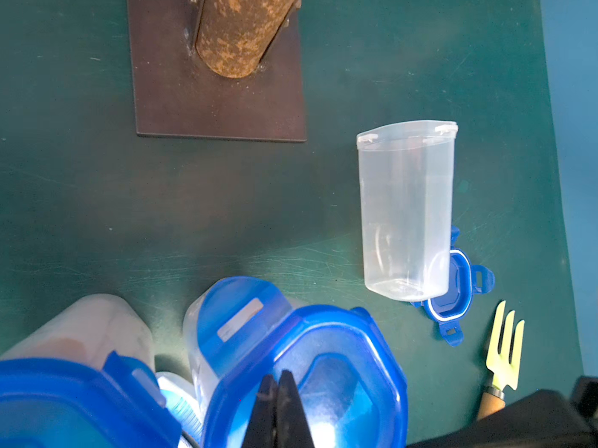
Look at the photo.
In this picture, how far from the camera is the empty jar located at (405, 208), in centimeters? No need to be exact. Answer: 22 cm
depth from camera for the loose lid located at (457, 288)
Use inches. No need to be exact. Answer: 14 in
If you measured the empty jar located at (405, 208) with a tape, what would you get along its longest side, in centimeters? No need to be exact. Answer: 13 cm
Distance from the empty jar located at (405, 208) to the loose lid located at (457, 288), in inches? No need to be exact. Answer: 7 in
